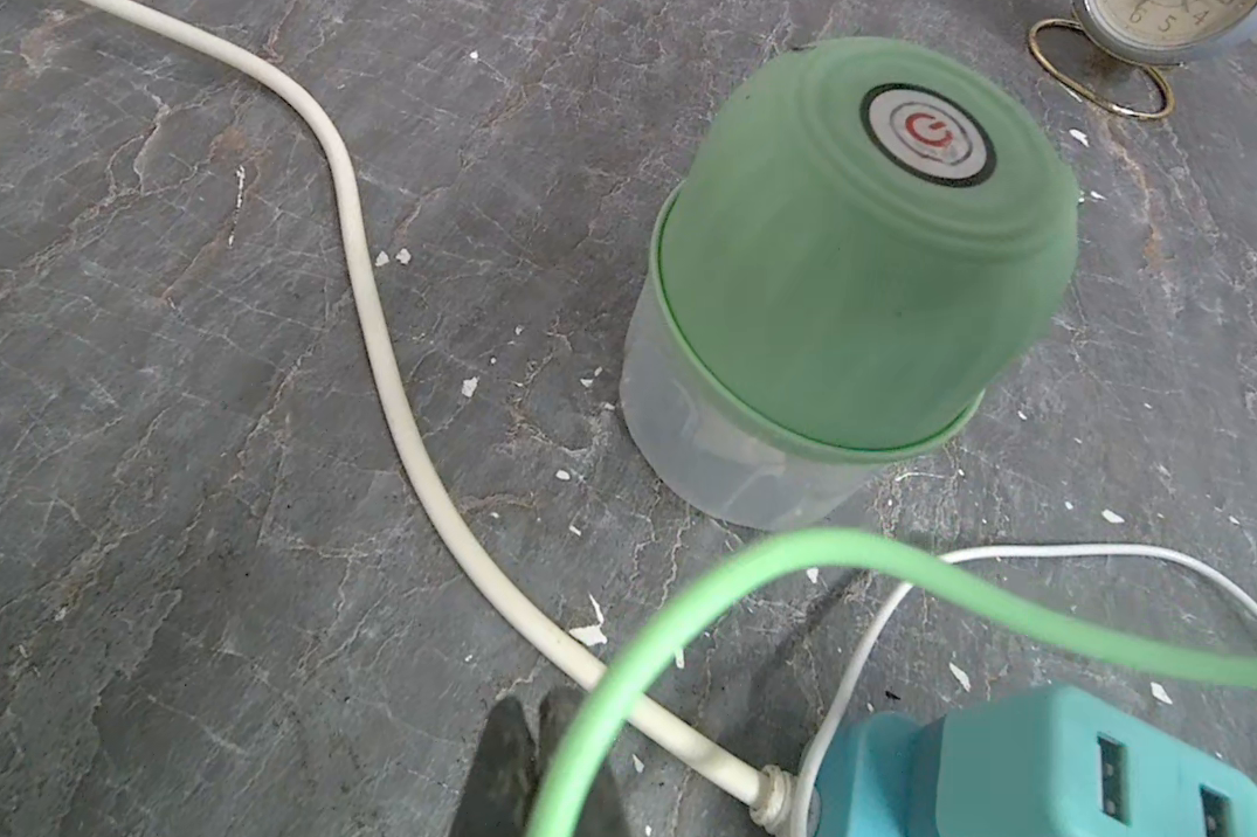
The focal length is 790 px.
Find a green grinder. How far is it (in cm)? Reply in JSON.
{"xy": [864, 240], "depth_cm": 15.1}
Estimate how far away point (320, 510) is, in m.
0.213
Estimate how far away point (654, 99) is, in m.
0.335
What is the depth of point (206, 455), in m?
0.216
